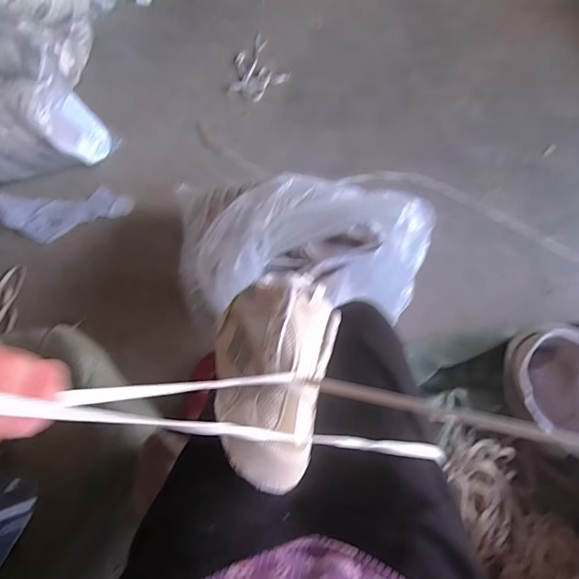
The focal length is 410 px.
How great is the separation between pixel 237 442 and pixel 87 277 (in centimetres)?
73.5

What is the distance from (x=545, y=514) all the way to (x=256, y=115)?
1.14m

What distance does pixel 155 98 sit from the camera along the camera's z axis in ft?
3.88

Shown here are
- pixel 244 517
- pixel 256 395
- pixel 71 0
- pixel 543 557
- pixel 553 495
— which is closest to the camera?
pixel 244 517

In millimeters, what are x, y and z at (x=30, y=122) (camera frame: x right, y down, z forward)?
(-570, -367, 894)

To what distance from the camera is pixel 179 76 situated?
1.22 metres

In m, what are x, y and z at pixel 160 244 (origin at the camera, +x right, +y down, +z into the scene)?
(-0.309, -0.107, 0.970)

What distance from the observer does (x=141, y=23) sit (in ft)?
4.37

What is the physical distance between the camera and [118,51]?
4.084 ft

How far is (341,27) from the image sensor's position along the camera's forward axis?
4.341 feet

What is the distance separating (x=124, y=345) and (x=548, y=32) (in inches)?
61.30

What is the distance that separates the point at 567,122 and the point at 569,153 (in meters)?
0.17

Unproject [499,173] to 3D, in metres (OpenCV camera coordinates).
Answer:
(0.557, -0.307, 1.074)

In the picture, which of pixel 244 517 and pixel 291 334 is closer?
pixel 244 517

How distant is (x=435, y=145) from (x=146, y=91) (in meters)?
0.85

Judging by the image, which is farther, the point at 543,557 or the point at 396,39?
the point at 396,39

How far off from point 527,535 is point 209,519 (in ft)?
2.01

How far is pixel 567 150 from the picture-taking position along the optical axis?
1.10 meters

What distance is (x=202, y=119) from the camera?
115.7cm

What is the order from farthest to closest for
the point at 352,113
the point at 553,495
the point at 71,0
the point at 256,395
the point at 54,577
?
1. the point at 352,113
2. the point at 71,0
3. the point at 553,495
4. the point at 54,577
5. the point at 256,395

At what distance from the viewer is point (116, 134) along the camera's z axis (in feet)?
3.58

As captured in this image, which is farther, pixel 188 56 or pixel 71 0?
pixel 188 56

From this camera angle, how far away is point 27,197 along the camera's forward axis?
0.99 metres
